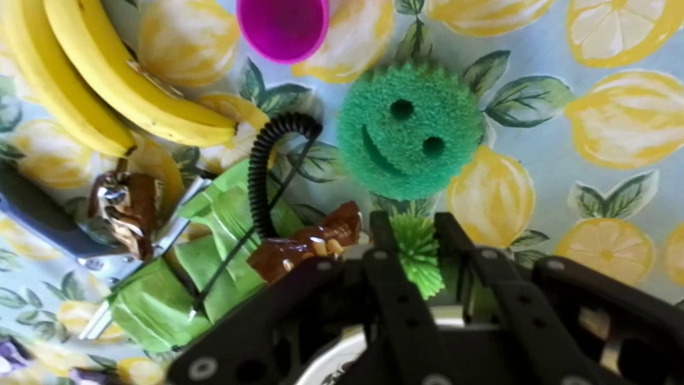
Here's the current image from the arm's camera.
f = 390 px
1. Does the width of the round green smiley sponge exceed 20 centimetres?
No
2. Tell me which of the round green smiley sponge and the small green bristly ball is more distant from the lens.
round green smiley sponge
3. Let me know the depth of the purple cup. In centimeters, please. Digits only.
26.9
